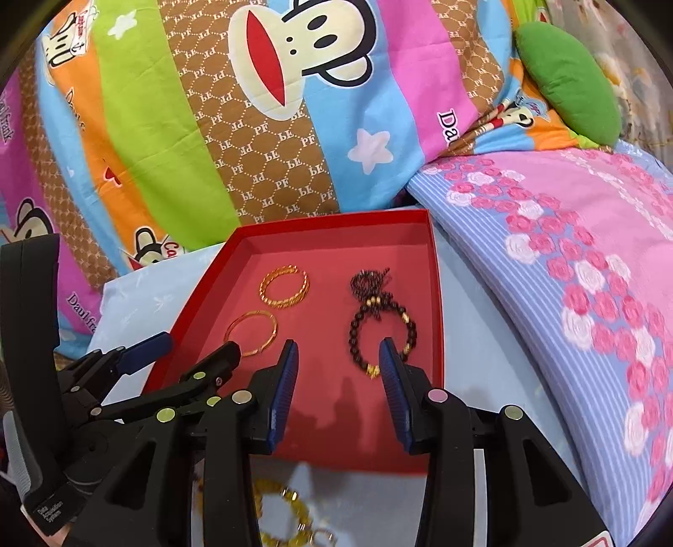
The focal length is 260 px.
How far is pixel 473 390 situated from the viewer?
167mm

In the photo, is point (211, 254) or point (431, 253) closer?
point (431, 253)

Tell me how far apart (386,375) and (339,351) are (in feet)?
0.405

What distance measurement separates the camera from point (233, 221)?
0.353 m

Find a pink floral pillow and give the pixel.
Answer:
(568,274)

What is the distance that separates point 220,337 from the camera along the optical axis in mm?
265

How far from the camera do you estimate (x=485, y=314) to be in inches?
8.21

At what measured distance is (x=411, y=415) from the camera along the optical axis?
7.1 cm

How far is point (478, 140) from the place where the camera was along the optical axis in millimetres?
329

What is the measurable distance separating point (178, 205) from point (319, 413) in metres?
0.347

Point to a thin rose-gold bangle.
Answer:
(253,333)

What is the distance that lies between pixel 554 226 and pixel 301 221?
0.290 m

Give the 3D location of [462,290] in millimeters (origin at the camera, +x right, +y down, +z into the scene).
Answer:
(121, 8, 233)

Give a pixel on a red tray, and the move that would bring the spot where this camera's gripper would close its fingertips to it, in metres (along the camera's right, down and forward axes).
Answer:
(337, 219), offset (-0.002, -0.108, 0.160)

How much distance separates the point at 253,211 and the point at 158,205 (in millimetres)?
165

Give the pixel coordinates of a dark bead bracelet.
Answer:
(383, 333)

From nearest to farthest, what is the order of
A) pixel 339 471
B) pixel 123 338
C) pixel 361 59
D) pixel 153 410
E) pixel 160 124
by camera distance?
pixel 153 410 < pixel 339 471 < pixel 361 59 < pixel 160 124 < pixel 123 338

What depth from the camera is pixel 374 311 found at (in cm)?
23.5

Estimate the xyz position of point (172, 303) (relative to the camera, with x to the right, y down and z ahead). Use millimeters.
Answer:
(-249, 30, 336)

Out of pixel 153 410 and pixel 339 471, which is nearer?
pixel 153 410

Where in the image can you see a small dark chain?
(370,280)

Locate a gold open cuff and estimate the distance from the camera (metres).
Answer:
[284, 286], 0.295 metres

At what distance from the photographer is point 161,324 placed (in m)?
0.312
